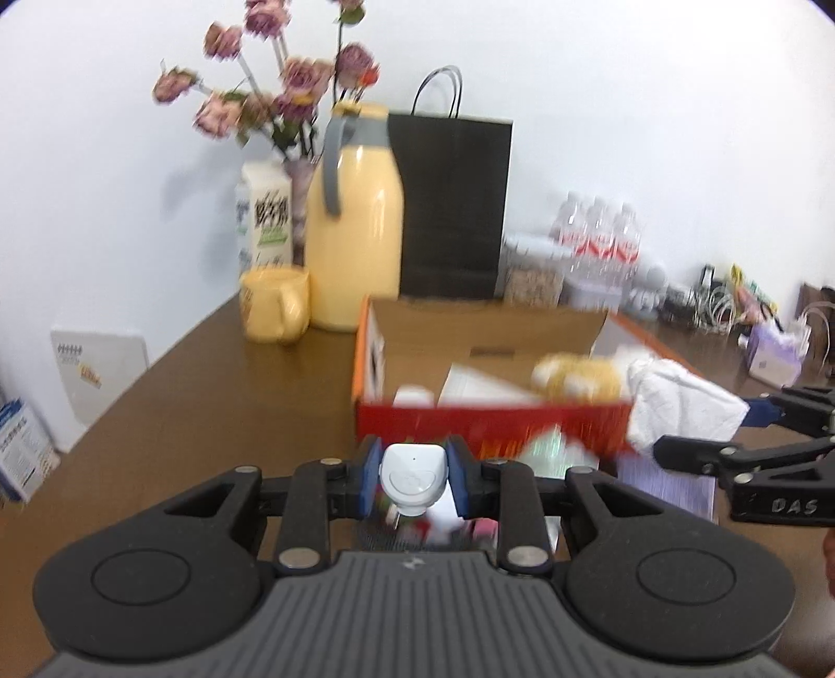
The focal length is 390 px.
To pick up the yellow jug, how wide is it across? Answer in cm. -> 13.3 centimetres
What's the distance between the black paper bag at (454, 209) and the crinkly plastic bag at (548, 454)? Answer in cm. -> 48.0 centimetres
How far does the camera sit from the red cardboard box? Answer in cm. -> 26.0 centimetres
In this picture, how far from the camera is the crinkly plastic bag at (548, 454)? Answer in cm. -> 24.0 centimetres
